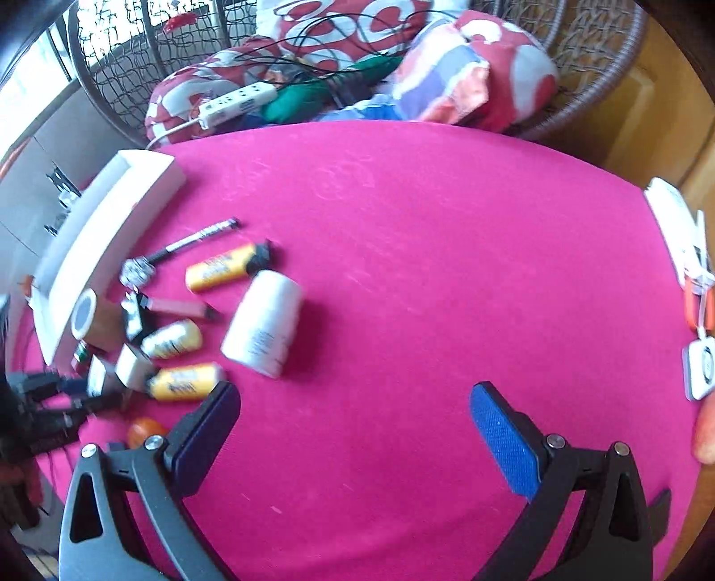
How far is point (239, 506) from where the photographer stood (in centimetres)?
13.7

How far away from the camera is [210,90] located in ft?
1.075

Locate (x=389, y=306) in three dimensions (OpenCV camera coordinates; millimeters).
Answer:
(22, 3, 182)

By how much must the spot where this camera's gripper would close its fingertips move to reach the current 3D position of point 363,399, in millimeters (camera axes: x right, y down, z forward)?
(4, 23, 31)

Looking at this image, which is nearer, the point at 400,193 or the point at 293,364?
the point at 293,364

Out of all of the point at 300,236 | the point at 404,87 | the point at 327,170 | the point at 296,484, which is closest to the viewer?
the point at 296,484

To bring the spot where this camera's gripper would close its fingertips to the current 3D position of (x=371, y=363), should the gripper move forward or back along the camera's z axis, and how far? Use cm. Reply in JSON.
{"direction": "forward", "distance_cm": 3.9}

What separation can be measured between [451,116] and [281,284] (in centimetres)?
26.1

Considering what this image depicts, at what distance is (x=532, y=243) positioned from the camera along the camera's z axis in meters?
0.187

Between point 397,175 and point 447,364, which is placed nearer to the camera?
point 447,364

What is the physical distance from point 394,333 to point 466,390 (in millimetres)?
60

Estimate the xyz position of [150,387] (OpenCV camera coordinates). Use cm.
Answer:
(-16.1, 6.7, 16.3)

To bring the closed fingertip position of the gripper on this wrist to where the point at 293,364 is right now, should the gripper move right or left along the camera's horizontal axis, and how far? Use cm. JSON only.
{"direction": "left", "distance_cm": 4.1}

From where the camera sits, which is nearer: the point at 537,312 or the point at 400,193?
the point at 537,312

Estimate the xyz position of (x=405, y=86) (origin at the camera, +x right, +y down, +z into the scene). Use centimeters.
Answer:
(7.3, -31.7, 30.9)

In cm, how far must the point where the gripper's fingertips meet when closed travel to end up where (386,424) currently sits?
4.8

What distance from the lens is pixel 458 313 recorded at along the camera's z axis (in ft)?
0.571

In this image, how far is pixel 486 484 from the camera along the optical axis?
5.06 inches

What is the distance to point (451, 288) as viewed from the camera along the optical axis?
0.181 meters

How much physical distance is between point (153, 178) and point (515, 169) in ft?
1.285

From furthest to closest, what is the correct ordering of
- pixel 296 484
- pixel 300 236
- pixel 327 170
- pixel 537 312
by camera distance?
pixel 327 170 > pixel 300 236 > pixel 537 312 > pixel 296 484

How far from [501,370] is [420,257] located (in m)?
0.098

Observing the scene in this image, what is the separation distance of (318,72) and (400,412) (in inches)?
26.86

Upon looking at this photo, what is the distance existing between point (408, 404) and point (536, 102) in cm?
33.0

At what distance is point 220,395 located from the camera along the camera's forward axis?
0.310 feet

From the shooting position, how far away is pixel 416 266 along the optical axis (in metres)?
0.191

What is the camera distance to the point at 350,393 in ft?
0.533
